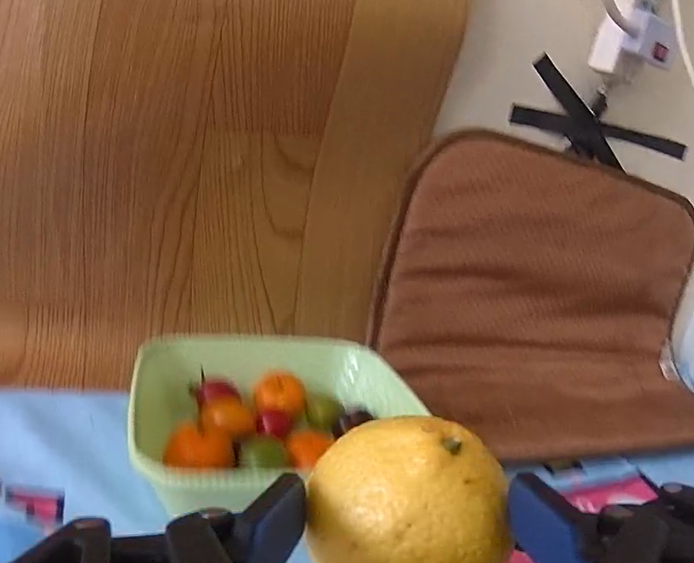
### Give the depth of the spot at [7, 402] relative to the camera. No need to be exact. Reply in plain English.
I'd estimate 358 millimetres.

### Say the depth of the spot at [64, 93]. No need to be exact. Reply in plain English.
The camera is 360 millimetres from the spot at [64, 93].

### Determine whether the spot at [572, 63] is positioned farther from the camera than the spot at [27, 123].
Yes

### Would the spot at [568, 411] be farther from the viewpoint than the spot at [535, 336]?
No

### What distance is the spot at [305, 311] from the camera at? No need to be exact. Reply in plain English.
493 millimetres, roughly.

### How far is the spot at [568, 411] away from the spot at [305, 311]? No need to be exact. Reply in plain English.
About 246 millimetres, straight-line.

